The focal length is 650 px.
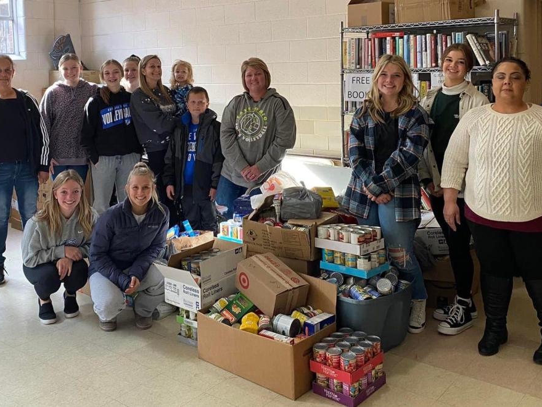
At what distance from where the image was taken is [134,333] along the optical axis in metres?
3.57

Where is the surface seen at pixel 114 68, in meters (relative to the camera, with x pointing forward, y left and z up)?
(4.42, 1.06, 0.91)

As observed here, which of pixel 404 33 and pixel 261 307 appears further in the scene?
pixel 404 33

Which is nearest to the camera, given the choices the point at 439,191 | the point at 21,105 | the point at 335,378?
the point at 335,378

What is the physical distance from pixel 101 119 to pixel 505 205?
8.87ft

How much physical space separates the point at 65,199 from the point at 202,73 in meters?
2.88

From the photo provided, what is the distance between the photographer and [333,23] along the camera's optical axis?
5252 mm

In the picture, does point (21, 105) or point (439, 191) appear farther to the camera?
point (21, 105)

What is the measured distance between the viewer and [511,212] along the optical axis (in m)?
2.86

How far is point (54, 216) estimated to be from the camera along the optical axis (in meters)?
3.67

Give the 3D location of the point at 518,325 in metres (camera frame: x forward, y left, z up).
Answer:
(3.54, -1.34, -0.66)

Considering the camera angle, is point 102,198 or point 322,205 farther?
point 102,198

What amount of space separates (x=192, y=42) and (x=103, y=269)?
3.32 m

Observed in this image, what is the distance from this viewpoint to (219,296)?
335cm

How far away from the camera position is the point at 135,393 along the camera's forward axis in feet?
9.47

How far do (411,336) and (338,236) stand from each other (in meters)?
0.69

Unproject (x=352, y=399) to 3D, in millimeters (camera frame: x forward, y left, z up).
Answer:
(2707, -336, -808)

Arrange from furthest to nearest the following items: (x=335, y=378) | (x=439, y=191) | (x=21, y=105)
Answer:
(x=21, y=105) → (x=439, y=191) → (x=335, y=378)

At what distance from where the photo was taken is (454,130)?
3.35m

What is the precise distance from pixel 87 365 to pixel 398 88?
205cm

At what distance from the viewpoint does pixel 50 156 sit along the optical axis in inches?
175

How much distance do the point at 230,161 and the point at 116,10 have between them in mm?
3565

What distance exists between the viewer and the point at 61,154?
14.8ft
